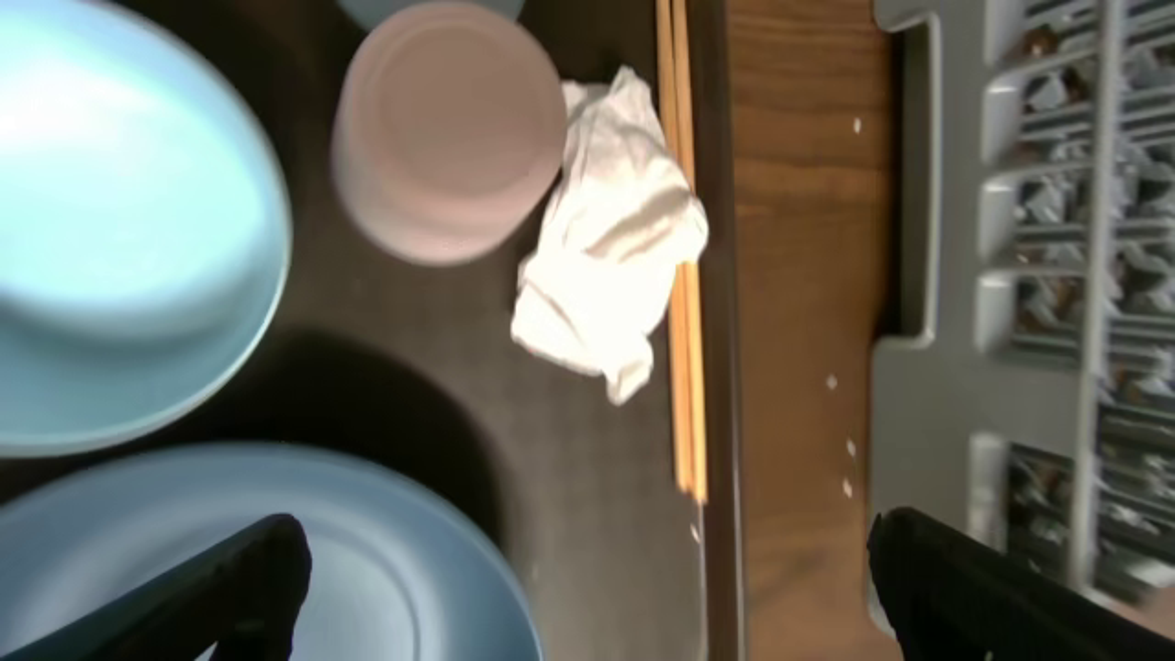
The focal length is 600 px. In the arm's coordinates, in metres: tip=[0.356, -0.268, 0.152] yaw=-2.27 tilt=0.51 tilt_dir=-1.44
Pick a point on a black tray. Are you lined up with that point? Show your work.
Black tray: at (390, 377)
Where the gripper would land: (453, 381)
Offset right in the picture ≈ -0.025 m
Offset up in the picture ≈ 0.003 m
Picture right, in the arm's axes = (cos(yaw), sin(yaw)) = (cos(-2.27), sin(-2.27)) = (-0.644, -0.765)
Picture up, in the arm's axes = (-sin(yaw), cos(yaw)) = (0.765, -0.644)
Move = offset right * picture right + offset up * picture up = -0.025 * (-0.644, -0.765) + 0.003 * (0.765, -0.644) = (0.018, 0.017) m
Target = tip + move = (0.356, -0.268) + (0.018, 0.017) = (0.374, -0.251) m
Length of the move = sqrt(0.018^2 + 0.017^2) = 0.025 m
Lined up (within 0.02 m)? 0.025 >= 0.02, so no
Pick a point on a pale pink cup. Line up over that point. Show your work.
Pale pink cup: at (450, 122)
Where the gripper would land: (453, 381)
Offset right in the picture ≈ -0.012 m
Offset up in the picture ≈ 0.081 m
Picture right, in the arm's axes = (cos(yaw), sin(yaw)) = (cos(-2.27), sin(-2.27)) = (-0.644, -0.765)
Picture up, in the arm's axes = (-sin(yaw), cos(yaw)) = (0.765, -0.644)
Move = offset right * picture right + offset up * picture up = -0.012 * (-0.644, -0.765) + 0.081 * (0.765, -0.644) = (0.070, -0.043) m
Target = tip + move = (0.356, -0.268) + (0.070, -0.043) = (0.426, -0.311) m
Length of the move = sqrt(0.070^2 + (-0.043)^2) = 0.082 m
Lined up before the move (within 0.02 m)? 0.082 >= 0.02, so no
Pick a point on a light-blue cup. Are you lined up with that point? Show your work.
Light-blue cup: at (144, 202)
Where the gripper would land: (453, 381)
Offset right in the picture ≈ -0.103 m
Offset up in the picture ≈ 0.066 m
Picture right, in the arm's axes = (cos(yaw), sin(yaw)) = (cos(-2.27), sin(-2.27)) = (-0.644, -0.765)
Picture up, in the arm's axes = (-sin(yaw), cos(yaw)) = (0.765, -0.644)
Move = offset right * picture right + offset up * picture up = -0.103 * (-0.644, -0.765) + 0.066 * (0.765, -0.644) = (0.117, 0.036) m
Target = tip + move = (0.356, -0.268) + (0.117, 0.036) = (0.473, -0.232) m
Length of the move = sqrt(0.117^2 + 0.036^2) = 0.122 m
Lined up (within 0.02 m)? 0.122 >= 0.02, so no
